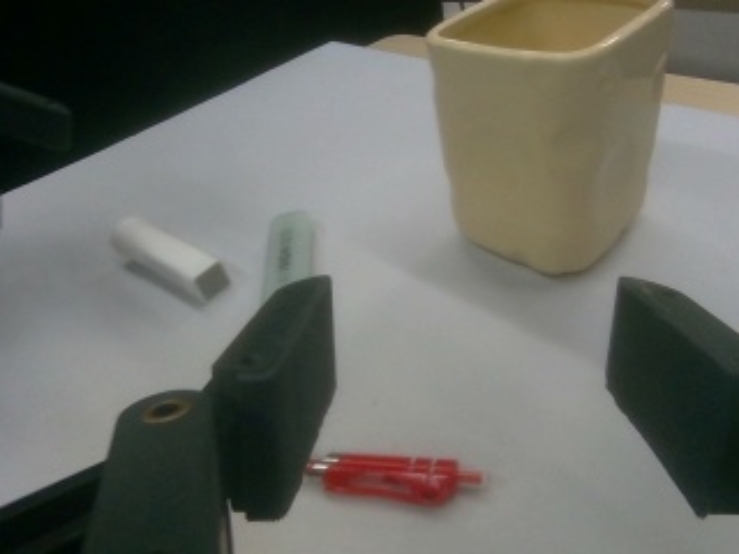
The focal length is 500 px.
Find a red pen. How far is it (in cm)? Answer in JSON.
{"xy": [421, 481], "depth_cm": 17.7}
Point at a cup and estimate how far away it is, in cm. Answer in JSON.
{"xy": [548, 65], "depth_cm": 17.7}
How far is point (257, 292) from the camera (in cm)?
28.1
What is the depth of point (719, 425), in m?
0.069
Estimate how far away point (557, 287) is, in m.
0.249
